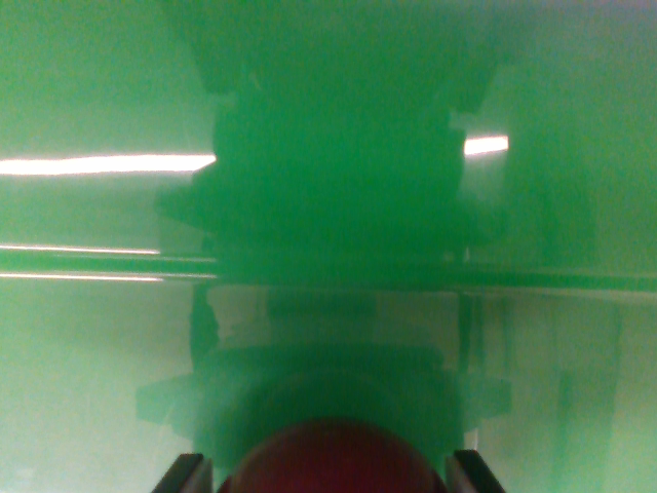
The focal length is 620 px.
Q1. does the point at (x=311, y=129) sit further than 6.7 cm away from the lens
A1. yes

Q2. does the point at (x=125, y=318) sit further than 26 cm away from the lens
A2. no

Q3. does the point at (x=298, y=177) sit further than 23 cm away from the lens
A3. no

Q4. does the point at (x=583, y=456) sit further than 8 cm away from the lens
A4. yes

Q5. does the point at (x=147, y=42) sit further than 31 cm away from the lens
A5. no

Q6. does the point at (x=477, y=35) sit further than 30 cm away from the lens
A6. no

